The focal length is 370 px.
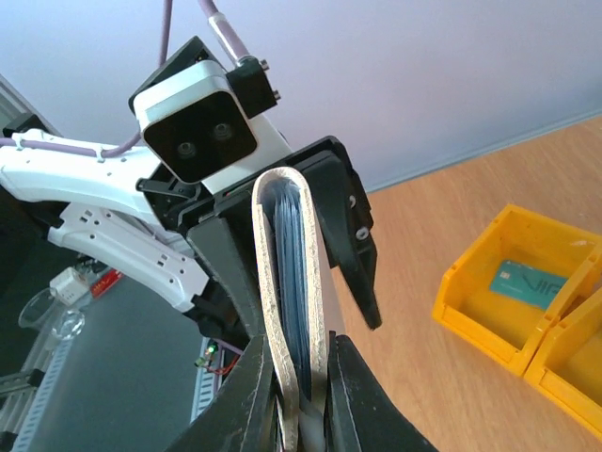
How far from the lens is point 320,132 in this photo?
2.315ft

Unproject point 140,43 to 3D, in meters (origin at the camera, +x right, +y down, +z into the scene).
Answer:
(-0.253, -0.287, 0.587)

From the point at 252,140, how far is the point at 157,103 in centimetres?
4.4

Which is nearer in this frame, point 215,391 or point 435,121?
point 215,391

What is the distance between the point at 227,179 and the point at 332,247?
0.079 m

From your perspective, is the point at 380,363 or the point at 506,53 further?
the point at 506,53

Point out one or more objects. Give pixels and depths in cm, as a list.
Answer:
- thin teal credit card (516, 279): 49.5 cm

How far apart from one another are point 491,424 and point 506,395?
3.8 cm

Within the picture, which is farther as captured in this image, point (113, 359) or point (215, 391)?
point (113, 359)

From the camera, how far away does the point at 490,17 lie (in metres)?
0.578

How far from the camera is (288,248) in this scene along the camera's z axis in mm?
104

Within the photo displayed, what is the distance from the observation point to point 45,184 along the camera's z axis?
35.7 centimetres

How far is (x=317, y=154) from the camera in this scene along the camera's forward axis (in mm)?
197

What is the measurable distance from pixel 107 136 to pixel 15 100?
0.154 meters

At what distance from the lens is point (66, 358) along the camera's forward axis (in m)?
0.764

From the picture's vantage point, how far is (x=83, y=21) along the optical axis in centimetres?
56.0

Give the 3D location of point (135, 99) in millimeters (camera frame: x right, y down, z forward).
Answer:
(-69, -53, 156)

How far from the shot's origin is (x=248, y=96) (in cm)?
16.1
